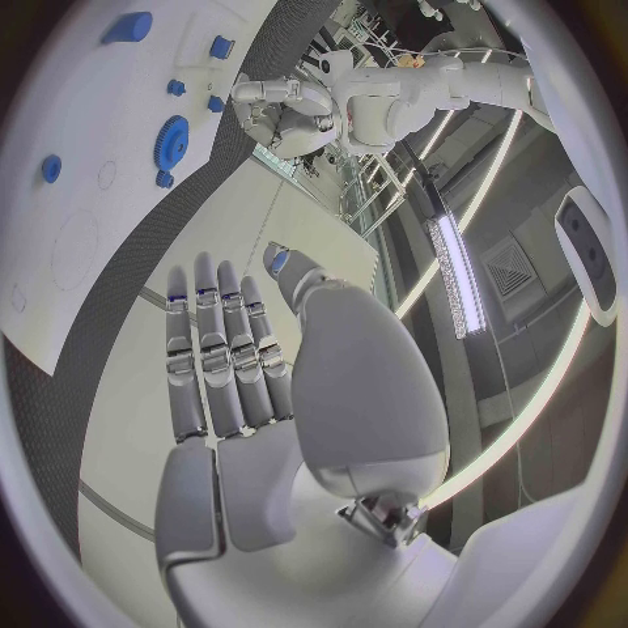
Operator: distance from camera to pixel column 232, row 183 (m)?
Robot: 1.070 m
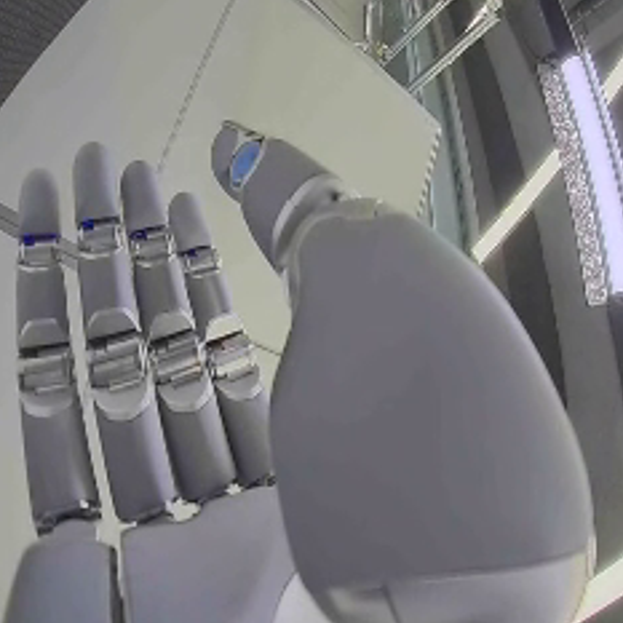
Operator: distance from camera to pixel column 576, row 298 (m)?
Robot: 2.053 m
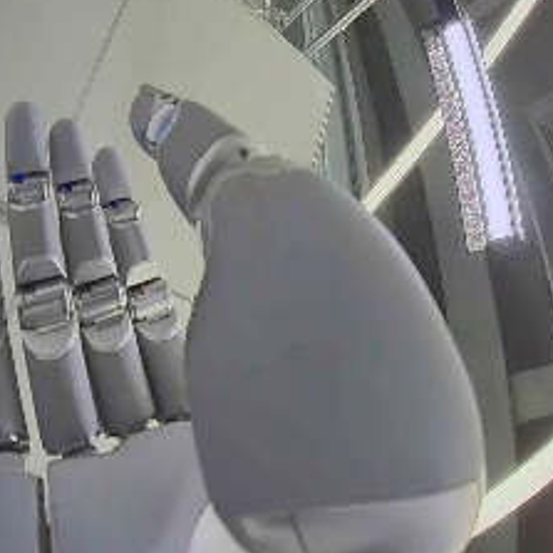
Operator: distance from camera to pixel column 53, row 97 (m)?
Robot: 0.909 m
